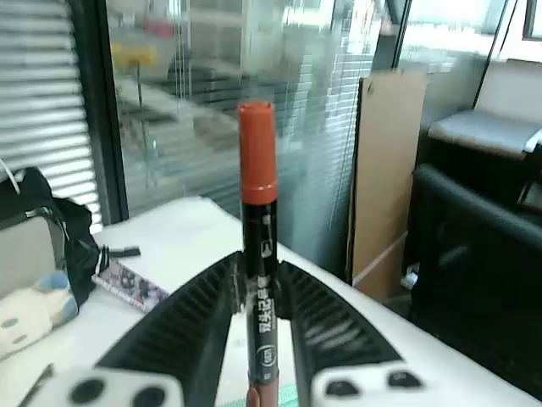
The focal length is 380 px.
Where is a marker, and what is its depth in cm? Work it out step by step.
Location: (256, 247)
Edge pixels: (244, 254), (276, 253)
Apparent size = √((276 − 244)² + (254 − 253)²) = 32 px
True size ≈ 1.1 cm
Distance = focal length × true size ÷ apparent size = 380 × 1.1 ÷ 32 = 13.1 cm
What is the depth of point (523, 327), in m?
0.560
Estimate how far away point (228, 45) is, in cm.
76.7
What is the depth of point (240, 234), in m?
0.708
